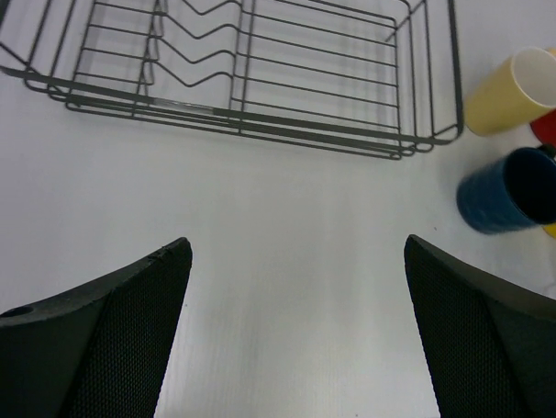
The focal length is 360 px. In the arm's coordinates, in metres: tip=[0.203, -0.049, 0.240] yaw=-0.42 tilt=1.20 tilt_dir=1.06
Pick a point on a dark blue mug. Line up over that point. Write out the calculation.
Dark blue mug: at (520, 192)
Going straight down, the gripper lands at: (241, 284)
Offset right in the image ≈ 0.336 m
Offset up in the image ≈ 0.115 m
Image right, in the arm's axes = (cos(yaw), sin(yaw)) = (cos(-0.42), sin(-0.42)) = (0.913, -0.408)
Image up, in the arm's axes = (-sin(yaw), cos(yaw)) = (0.408, 0.913)
Move = offset right · image right + offset up · image up = 0.336 · (0.913, -0.408) + 0.115 · (0.408, 0.913) = (0.354, -0.032) m
Target = tip + move = (0.203, -0.049) + (0.354, -0.032) = (0.557, -0.081) m
Length of the move = √(0.354² + (-0.032)²) = 0.355 m
Lined up before moving (within 0.02 m)? 0.355 ≥ 0.02, so no
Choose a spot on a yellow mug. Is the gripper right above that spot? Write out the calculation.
Yellow mug: at (512, 98)
Going straight down, the gripper lands at: (241, 284)
Offset right in the image ≈ 0.291 m
Offset up in the image ≈ 0.208 m
Image right, in the arm's axes = (cos(yaw), sin(yaw)) = (cos(-0.42), sin(-0.42)) = (0.913, -0.408)
Image up, in the arm's axes = (-sin(yaw), cos(yaw)) = (0.408, 0.913)
Move = offset right · image right + offset up · image up = 0.291 · (0.913, -0.408) + 0.208 · (0.408, 0.913) = (0.351, 0.071) m
Target = tip + move = (0.203, -0.049) + (0.351, 0.071) = (0.554, 0.022) m
Length of the move = √(0.351² + 0.071²) = 0.358 m
Lined up (within 0.02 m)? 0.358 ≥ 0.02, so no
